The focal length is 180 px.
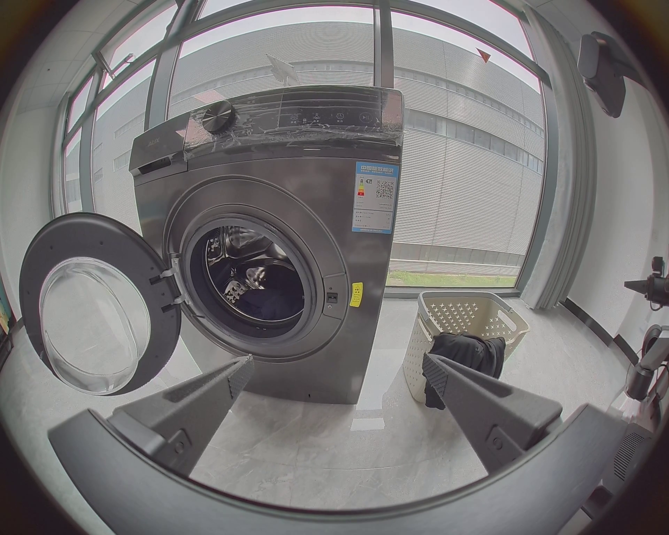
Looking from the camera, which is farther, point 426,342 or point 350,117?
point 426,342

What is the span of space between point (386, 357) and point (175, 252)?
2.845 feet

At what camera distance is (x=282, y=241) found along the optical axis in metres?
0.31

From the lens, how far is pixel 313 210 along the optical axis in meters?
0.28

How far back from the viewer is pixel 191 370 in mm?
586

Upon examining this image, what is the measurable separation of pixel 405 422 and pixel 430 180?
1.22m

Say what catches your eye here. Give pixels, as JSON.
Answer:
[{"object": "steel drum", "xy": [254, 286]}]

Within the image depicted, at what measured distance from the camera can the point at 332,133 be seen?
22.6 centimetres

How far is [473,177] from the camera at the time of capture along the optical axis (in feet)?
3.04

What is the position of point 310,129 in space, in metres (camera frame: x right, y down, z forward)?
(-0.034, -0.201, 0.224)

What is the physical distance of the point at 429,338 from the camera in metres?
0.47

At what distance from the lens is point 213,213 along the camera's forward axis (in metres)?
0.30

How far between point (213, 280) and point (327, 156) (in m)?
0.44

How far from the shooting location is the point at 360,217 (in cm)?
28.4

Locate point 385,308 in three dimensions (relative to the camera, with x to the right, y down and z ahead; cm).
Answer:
(32.2, 26.5, 109.2)

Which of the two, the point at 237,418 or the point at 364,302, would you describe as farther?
the point at 237,418

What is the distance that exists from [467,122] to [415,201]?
2.159ft

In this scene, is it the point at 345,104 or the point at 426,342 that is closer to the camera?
the point at 345,104
